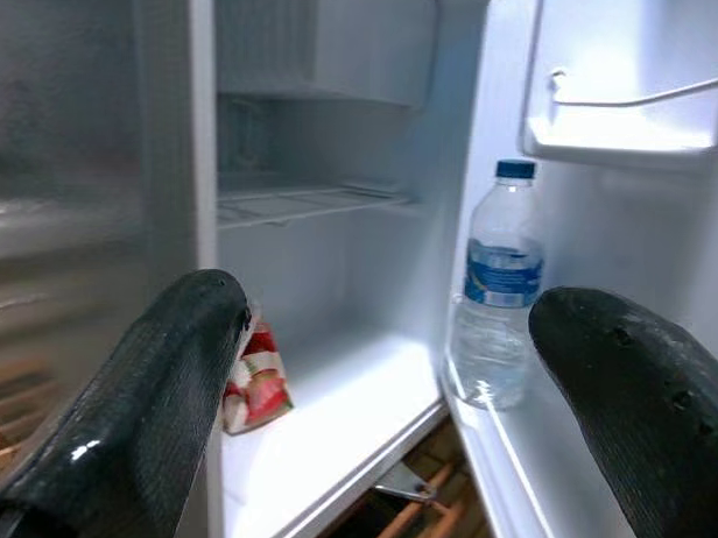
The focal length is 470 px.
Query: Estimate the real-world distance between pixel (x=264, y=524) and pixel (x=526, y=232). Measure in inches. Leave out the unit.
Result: 11.1
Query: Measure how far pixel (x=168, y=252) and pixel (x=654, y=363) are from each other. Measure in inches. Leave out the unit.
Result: 7.6
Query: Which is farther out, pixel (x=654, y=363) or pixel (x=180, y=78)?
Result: pixel (x=180, y=78)
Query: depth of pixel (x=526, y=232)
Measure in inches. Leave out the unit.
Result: 13.9
